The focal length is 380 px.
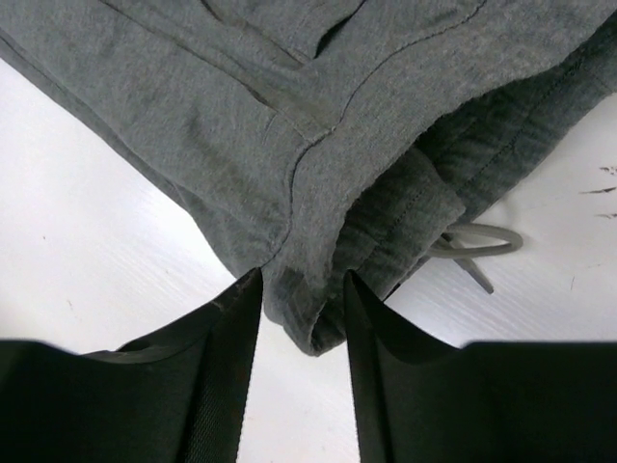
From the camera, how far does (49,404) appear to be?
0.121 ft

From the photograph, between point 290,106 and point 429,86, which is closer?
point 429,86

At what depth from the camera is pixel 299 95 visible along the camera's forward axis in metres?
0.175

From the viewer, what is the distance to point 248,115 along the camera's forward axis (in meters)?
0.174

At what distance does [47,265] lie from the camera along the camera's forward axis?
29.8 centimetres

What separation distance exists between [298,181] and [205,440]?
95 mm

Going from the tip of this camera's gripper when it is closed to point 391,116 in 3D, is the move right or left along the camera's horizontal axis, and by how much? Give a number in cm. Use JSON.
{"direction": "right", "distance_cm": 3.0}

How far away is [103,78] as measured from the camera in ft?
0.742

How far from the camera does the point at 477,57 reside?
117mm

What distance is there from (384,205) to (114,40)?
0.189 m

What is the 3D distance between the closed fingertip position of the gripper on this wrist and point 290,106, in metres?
0.073

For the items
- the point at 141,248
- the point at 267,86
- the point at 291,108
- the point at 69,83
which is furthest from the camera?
the point at 141,248

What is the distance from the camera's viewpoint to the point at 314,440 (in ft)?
0.873

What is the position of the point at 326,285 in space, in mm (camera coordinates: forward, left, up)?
(141, -3, -21)

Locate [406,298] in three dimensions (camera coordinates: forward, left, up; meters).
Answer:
(0.227, -0.054, -0.042)

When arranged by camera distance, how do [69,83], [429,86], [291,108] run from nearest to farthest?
[429,86], [291,108], [69,83]

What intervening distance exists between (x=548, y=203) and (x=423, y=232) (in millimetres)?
88

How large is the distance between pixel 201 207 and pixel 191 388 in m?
0.152

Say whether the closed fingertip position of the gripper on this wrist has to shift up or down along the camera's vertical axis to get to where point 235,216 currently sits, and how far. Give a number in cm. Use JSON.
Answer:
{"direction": "up", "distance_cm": 2.5}

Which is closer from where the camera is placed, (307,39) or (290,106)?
(290,106)

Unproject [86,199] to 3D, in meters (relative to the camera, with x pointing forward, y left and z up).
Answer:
(0.275, 0.169, 0.022)

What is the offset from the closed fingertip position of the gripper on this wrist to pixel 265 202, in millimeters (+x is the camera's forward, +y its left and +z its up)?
(19, 17, 31)

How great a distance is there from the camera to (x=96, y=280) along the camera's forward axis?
28.8cm

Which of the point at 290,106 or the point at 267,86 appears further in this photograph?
the point at 267,86

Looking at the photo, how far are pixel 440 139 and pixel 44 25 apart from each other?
0.808ft

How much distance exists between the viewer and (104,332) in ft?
0.975

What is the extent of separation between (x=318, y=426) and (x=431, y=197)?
190mm
